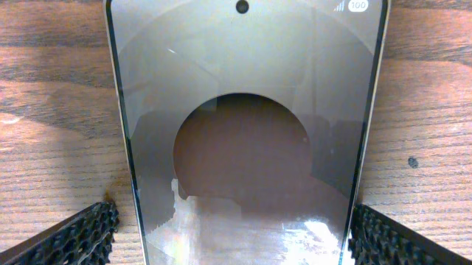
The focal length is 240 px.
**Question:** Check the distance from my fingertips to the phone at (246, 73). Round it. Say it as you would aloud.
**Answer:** two inches

